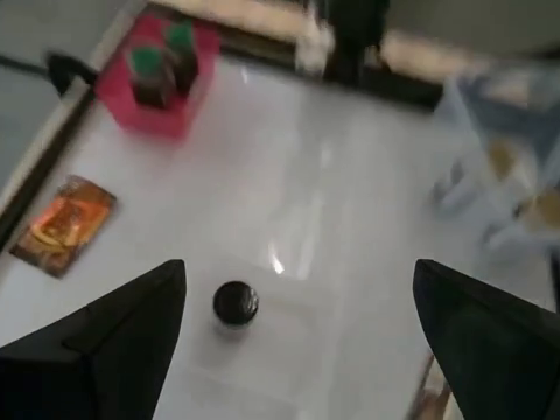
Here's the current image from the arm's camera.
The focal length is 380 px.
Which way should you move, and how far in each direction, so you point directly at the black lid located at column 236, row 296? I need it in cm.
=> 4.2 cm left, 14.5 cm down.
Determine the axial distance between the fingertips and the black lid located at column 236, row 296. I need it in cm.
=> 21.9 cm.
